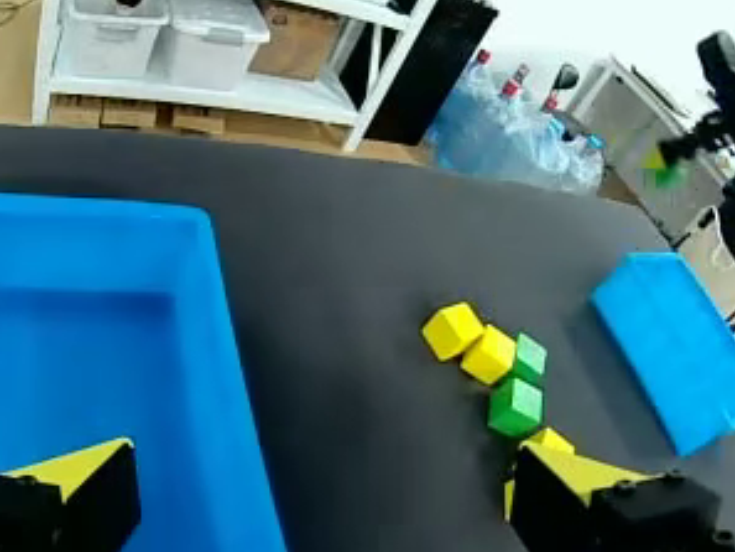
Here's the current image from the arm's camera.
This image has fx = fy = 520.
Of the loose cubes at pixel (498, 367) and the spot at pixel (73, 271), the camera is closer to the spot at pixel (73, 271).
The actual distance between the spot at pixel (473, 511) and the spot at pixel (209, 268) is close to 23 cm.
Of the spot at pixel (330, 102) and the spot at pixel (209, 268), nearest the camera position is the spot at pixel (209, 268).
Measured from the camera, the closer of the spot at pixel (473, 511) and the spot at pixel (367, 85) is the spot at pixel (473, 511).
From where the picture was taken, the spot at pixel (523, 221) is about 61 cm away.
